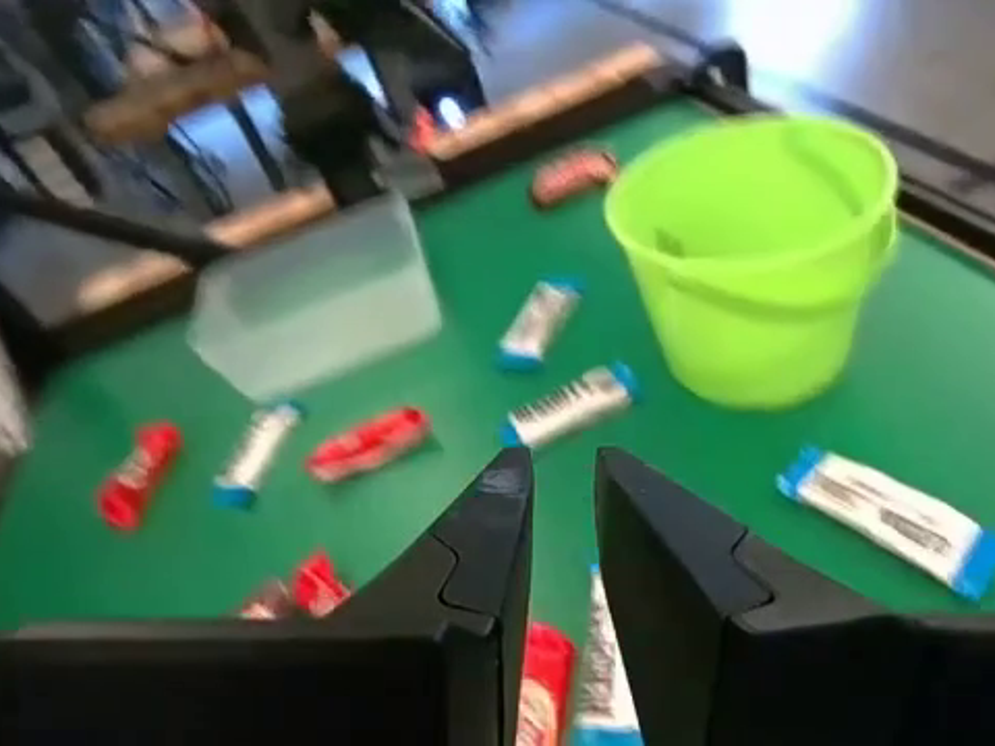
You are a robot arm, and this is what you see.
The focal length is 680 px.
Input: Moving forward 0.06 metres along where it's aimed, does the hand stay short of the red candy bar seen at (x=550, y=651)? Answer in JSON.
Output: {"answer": true}
